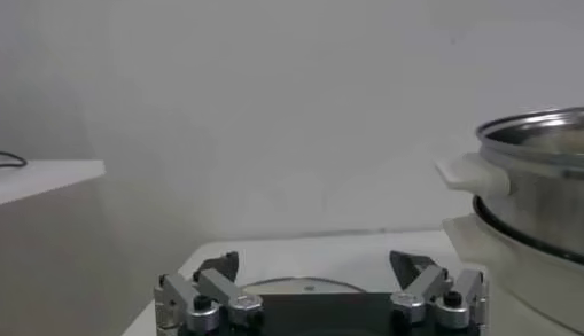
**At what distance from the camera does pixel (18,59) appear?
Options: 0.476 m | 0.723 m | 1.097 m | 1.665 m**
0.723 m

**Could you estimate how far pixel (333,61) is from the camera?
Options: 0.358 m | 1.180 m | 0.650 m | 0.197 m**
0.650 m

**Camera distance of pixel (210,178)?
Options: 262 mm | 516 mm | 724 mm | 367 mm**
724 mm

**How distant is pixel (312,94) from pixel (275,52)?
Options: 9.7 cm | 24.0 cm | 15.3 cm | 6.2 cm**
9.7 cm

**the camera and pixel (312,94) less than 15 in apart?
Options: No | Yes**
No

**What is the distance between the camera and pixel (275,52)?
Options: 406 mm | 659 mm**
659 mm

